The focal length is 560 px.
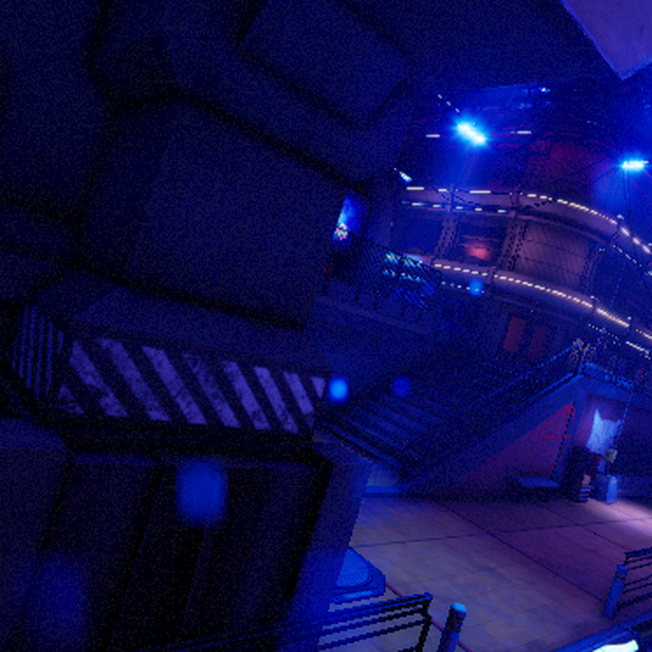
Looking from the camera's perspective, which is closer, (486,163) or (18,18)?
(18,18)

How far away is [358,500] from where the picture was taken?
6.88 meters

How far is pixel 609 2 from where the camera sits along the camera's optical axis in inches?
173

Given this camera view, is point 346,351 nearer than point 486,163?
Yes

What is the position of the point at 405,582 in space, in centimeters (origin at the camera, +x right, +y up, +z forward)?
(150, -467, 1004)

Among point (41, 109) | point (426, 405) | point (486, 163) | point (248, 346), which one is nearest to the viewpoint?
point (248, 346)

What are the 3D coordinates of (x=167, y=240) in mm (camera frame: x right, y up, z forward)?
(-1498, 831, 5862)

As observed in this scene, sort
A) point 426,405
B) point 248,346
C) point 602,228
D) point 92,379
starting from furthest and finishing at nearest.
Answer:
1. point 602,228
2. point 426,405
3. point 248,346
4. point 92,379

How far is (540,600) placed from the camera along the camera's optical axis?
10629 millimetres

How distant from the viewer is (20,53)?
673 centimetres

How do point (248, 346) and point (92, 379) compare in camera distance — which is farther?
point (248, 346)

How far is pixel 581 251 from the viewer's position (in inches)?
1146

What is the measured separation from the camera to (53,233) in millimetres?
7087

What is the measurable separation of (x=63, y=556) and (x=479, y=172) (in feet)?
108

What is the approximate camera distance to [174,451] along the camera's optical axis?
5.89 meters

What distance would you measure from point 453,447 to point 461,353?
8.35m

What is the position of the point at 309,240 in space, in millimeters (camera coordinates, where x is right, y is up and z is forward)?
(-145, 1000, 6763)

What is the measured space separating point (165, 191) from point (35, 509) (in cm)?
298

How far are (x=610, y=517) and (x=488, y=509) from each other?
6406 millimetres

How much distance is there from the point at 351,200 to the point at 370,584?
21160 millimetres

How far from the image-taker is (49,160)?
7.09 meters

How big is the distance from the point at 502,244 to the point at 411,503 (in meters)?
20.5

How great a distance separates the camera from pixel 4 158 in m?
6.86
